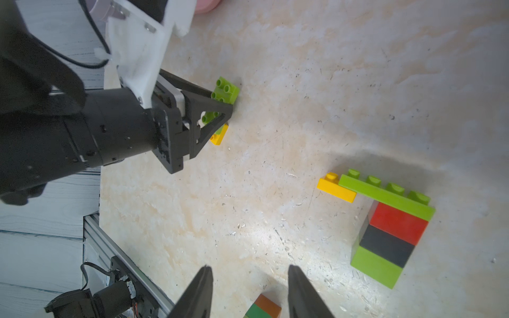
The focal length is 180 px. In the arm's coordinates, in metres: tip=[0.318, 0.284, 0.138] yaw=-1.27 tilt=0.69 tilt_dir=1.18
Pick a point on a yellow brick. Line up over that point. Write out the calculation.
Yellow brick: pixel (327, 182)
Spot straight below the gripper: (312, 212)
Gap right in the image ≈ 0.020 m
Gap up in the image ≈ 0.036 m
Image right, in the arm's axes = (cos(yaw), sin(yaw)) = (cos(-1.27), sin(-1.27)) = (0.296, -0.955)
Image up, in the arm's axes = (-sin(yaw), cos(yaw)) = (0.955, 0.296)
Move = gap right × image right + gap up × image up = 0.020 × (0.296, -0.955) + 0.036 × (0.955, 0.296) = (0.040, -0.008) m
Goal = tip + move = (0.318, 0.284) + (0.040, -0.008) = (0.358, 0.276) m
Length of the move = √(0.040² + (-0.008)²) = 0.041 m
Lined up before moving (within 0.02 m)? 0.041 ≥ 0.02, so no
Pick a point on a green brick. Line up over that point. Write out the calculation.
Green brick: pixel (373, 265)
Spot straight below the gripper: (312, 212)
Gap right in the image ≈ 0.058 m
Gap up in the image ≈ -0.025 m
Image right, in the arm's axes = (cos(yaw), sin(yaw)) = (cos(-1.27), sin(-1.27)) = (0.296, -0.955)
Image up, in the arm's axes = (-sin(yaw), cos(yaw)) = (0.955, 0.296)
Move = gap right × image right + gap up × image up = 0.058 × (0.296, -0.955) + (-0.025) × (0.955, 0.296) = (-0.007, -0.063) m
Goal = tip + move = (0.318, 0.284) + (-0.007, -0.063) = (0.311, 0.221) m
Length of the move = √((-0.007)² + (-0.063)²) = 0.063 m
Lined up before moving (within 0.02 m)? 0.063 ≥ 0.02, so no
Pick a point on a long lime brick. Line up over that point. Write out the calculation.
Long lime brick: pixel (412, 204)
Spot straight below the gripper: (312, 212)
Gap right in the image ≈ 0.080 m
Gap up in the image ≈ 0.024 m
Image right, in the arm's axes = (cos(yaw), sin(yaw)) = (cos(-1.27), sin(-1.27)) = (0.296, -0.955)
Image up, in the arm's axes = (-sin(yaw), cos(yaw)) = (0.955, 0.296)
Move = gap right × image right + gap up × image up = 0.080 × (0.296, -0.955) + 0.024 × (0.955, 0.296) = (0.047, -0.069) m
Goal = tip + move = (0.318, 0.284) + (0.047, -0.069) = (0.365, 0.215) m
Length of the move = √(0.047² + (-0.069)²) = 0.083 m
Lined up before moving (within 0.02 m)? 0.083 ≥ 0.02, so no
